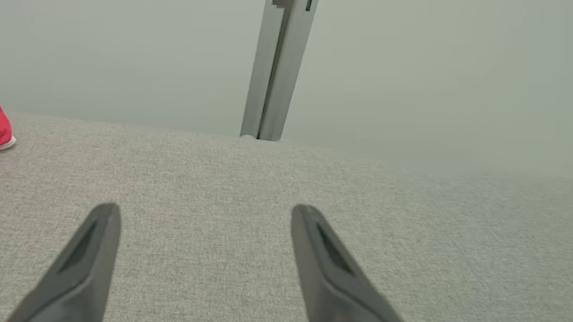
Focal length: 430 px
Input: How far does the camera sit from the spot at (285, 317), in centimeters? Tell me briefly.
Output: About 24.1 centimetres from the camera.
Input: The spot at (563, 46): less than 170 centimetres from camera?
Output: yes
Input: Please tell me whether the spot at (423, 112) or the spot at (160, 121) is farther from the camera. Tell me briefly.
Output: The spot at (423, 112), I'd say.
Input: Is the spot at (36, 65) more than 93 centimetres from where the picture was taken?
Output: no
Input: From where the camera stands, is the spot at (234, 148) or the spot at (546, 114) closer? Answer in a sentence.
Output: The spot at (234, 148) is nearer the lens.
